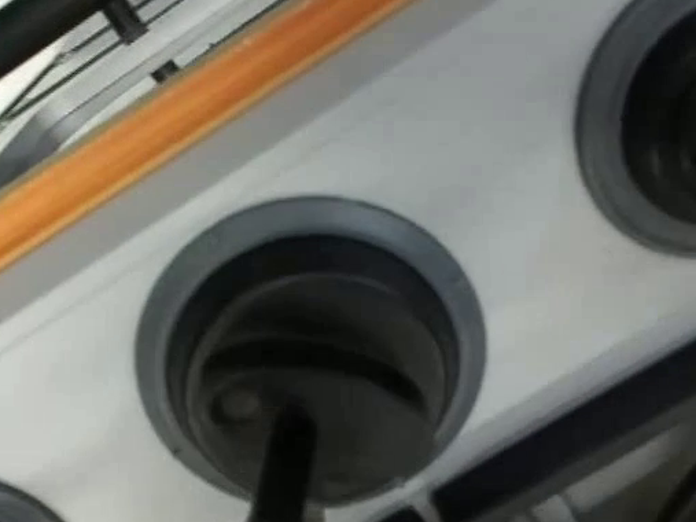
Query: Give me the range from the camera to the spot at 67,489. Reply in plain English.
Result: That's 7.0 inches.
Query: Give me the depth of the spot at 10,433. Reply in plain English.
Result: Roughly 6.9 inches.
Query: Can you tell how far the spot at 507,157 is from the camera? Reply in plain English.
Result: I'd say 6.3 inches.
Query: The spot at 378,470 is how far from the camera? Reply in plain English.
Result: About 6.3 inches.
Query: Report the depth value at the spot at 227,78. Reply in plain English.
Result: Looks like 6.8 inches.
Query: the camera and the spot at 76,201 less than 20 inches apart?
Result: yes
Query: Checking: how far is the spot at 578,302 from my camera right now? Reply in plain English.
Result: That's 6.7 inches.
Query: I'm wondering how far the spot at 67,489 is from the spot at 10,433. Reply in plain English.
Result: Approximately 0.6 inches.
